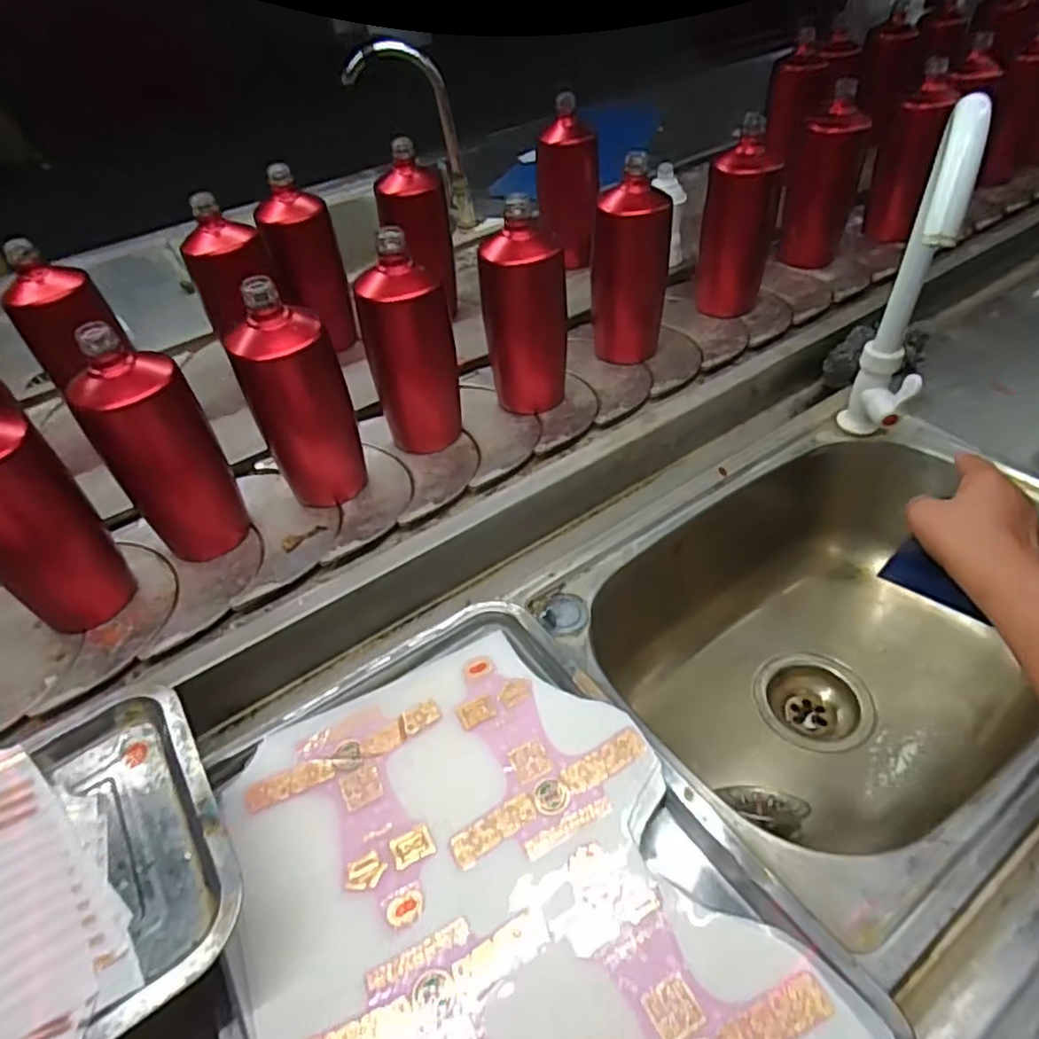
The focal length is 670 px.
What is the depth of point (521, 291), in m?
0.632
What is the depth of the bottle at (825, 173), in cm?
86.5
